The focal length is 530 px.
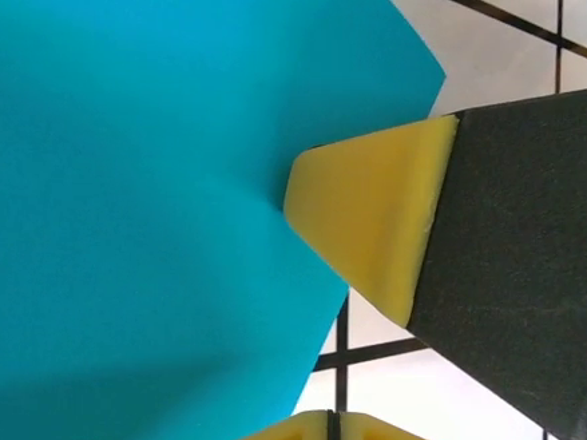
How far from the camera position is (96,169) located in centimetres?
9.7

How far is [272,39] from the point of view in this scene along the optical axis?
0.386 ft

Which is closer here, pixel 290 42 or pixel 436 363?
pixel 290 42

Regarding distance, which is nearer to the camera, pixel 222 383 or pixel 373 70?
pixel 222 383

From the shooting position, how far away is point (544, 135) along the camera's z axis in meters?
0.077

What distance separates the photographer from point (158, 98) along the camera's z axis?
103 millimetres

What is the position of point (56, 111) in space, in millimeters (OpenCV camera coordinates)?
(-40, -18, 93)

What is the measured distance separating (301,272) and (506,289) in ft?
0.175

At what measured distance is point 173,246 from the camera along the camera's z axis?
0.105m

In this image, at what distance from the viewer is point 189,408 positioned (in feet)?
0.352

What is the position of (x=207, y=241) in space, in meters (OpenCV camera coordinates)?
(-0.017, 0.004, 0.109)

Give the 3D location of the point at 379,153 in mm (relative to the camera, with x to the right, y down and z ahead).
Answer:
(15, -12, 92)

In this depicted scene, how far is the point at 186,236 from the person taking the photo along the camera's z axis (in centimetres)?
10.7

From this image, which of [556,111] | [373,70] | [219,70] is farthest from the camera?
[373,70]

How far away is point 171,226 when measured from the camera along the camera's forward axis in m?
0.105

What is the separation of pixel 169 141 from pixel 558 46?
15.2cm

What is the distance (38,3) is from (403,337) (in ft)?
0.367

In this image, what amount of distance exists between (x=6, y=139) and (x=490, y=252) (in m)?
0.079

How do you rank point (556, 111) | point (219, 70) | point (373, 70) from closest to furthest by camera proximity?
point (556, 111) → point (219, 70) → point (373, 70)

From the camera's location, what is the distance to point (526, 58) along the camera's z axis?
0.574ft

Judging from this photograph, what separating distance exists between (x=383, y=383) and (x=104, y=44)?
103mm

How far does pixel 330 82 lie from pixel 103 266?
66mm
